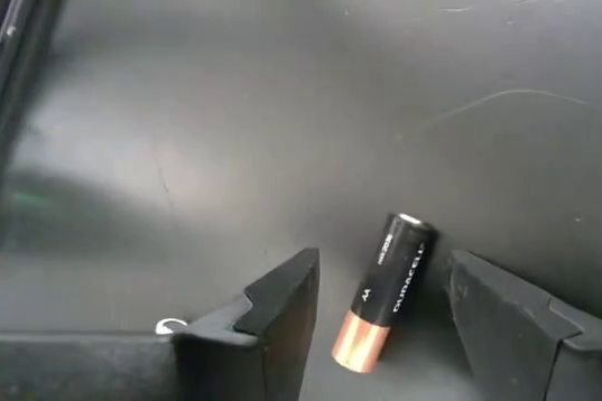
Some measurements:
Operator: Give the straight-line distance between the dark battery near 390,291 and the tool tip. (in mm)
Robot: roughly 8 mm
